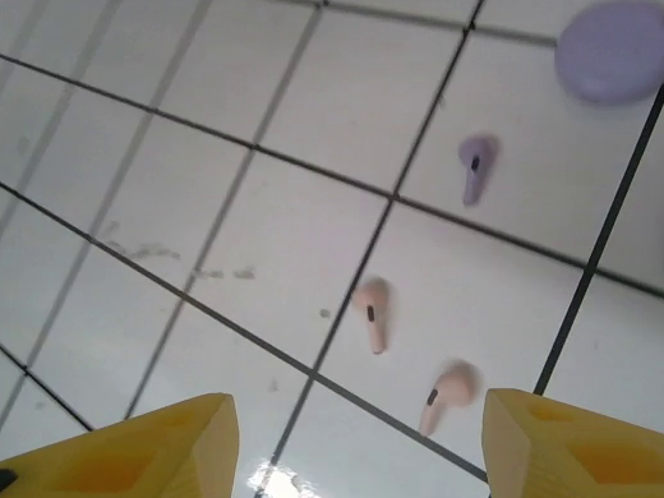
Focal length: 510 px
Prompt: Which is farther away in this picture, the spot at (204, 267) or the lilac case at (617, 47)?
A: the lilac case at (617, 47)
B: the spot at (204, 267)
Response: B

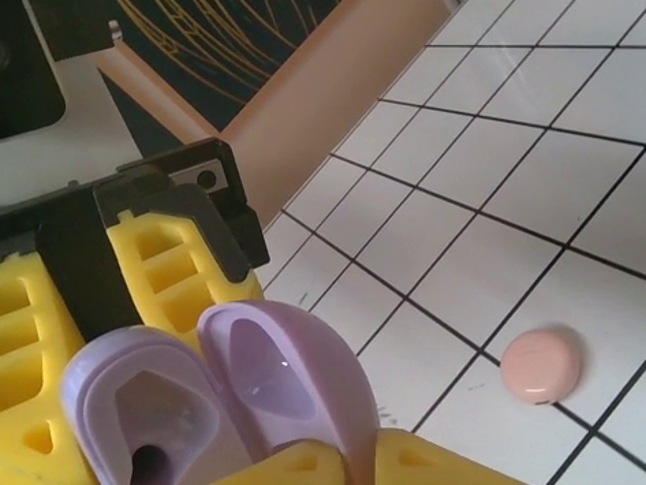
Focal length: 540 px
Prompt: Which is farther away in this picture, the pale pink round case at (541, 365) or the tiled floor at (623, 176)?
A: the pale pink round case
B: the tiled floor
Response: B

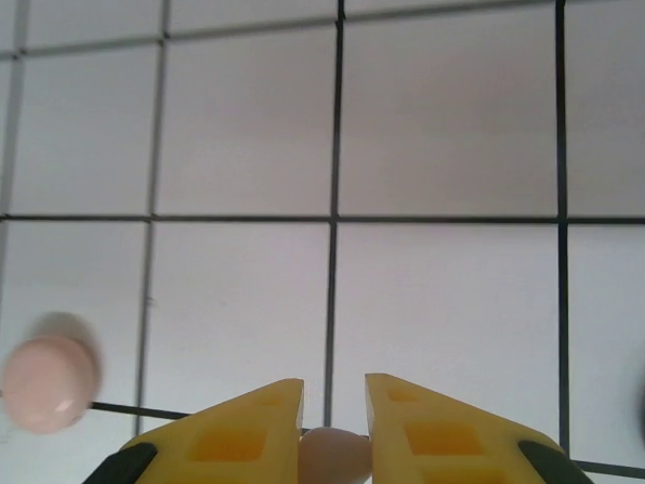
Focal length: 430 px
Prompt: Which is farther away in this picture, the pink case at (50, 381) or the small pale earbud at (333, 455)?
A: the small pale earbud
B: the pink case
Response: B

